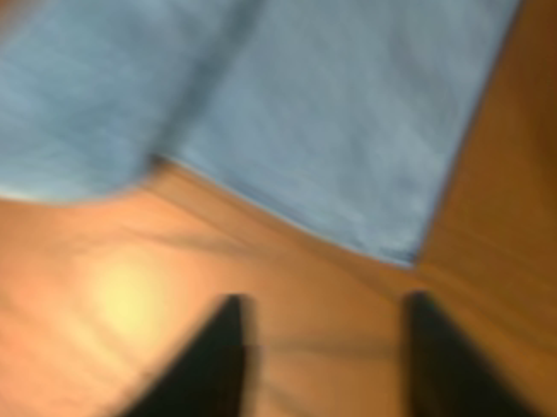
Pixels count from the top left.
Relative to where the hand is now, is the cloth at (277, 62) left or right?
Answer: left
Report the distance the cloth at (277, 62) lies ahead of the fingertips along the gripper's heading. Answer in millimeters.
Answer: Still 162 millimeters.
